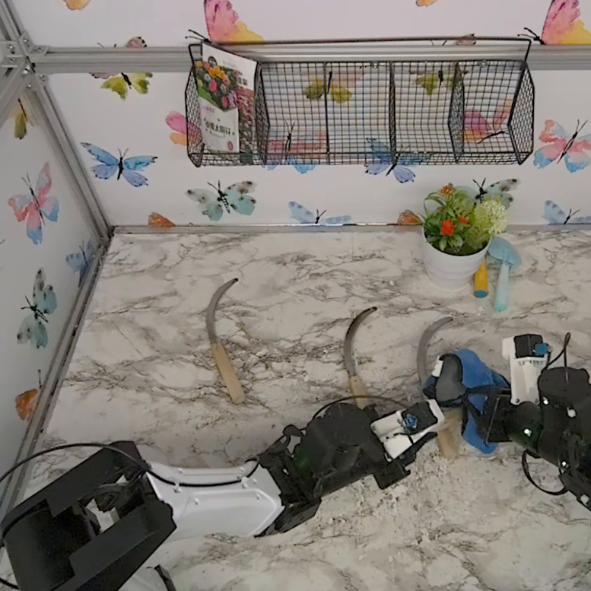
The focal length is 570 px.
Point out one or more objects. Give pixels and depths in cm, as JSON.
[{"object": "white pot with plant", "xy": [458, 232], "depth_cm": 102.7}, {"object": "seed packet in basket", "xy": [221, 78], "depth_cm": 89.4}]
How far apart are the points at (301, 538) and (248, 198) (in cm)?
68.7
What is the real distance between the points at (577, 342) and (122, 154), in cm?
94.0
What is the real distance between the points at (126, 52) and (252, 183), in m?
0.345
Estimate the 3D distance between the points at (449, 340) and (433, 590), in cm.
41.6
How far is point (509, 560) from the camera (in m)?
0.820
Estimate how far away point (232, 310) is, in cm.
109.9
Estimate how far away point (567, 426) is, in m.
0.649
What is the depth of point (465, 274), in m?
1.106
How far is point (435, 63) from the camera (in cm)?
94.3
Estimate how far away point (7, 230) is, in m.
0.956
